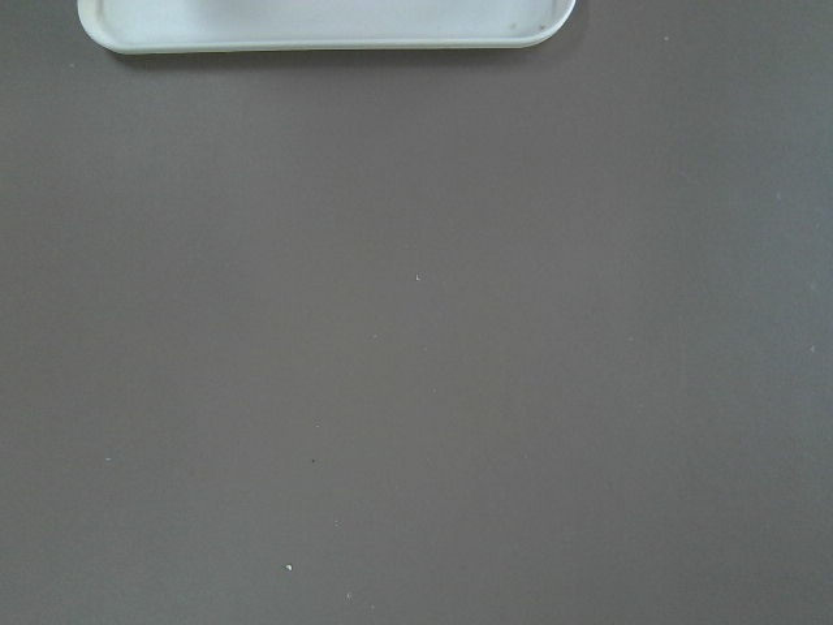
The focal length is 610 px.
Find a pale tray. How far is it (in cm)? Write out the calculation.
Pixel: (327, 24)
Edge pixels: (82, 27), (561, 27)
Apparent span = 561 - 82 = 479 px
True span ≈ 29.6 cm
Depth = focal length × true span / apparent span = 610 × 29.6 / 479 = 37.7 cm
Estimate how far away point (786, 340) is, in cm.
33.5
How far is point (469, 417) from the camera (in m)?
0.345
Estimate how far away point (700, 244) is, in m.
0.344
